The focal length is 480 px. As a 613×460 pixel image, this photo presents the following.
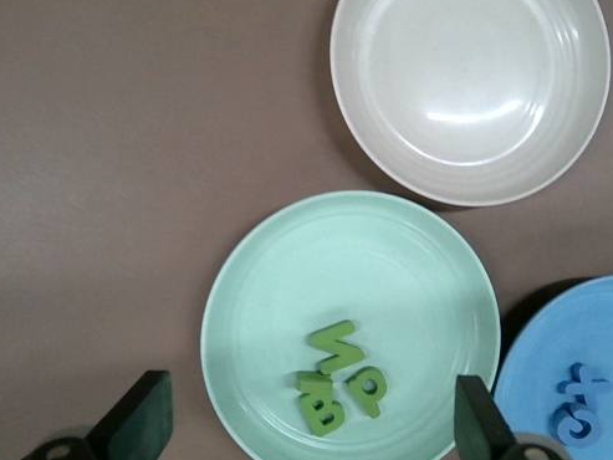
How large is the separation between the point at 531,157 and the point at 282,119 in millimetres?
178

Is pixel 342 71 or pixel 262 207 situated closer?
pixel 342 71

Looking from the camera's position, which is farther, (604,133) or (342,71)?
(604,133)

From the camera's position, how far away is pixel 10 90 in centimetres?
32.4

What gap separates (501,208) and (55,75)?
0.320 metres

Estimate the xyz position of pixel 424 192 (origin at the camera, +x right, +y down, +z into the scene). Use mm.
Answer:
(78, -25, 313)

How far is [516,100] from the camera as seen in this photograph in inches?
13.20

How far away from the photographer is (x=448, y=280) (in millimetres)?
330

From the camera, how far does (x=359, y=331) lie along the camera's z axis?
0.337 meters

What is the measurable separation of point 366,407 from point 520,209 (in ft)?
0.590

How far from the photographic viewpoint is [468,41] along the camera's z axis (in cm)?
33.2

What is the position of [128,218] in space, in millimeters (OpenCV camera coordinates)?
(-118, -8, 332)

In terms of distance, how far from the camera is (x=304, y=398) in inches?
13.03

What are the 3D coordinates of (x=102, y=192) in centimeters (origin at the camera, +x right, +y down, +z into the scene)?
(-13.5, -2.6, 33.0)

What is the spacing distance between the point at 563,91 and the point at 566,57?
0.080ft

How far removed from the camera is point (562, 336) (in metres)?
0.340

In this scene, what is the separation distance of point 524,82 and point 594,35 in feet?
0.189

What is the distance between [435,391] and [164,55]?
297mm

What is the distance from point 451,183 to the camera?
0.326 m

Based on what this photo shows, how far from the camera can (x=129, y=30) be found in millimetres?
326
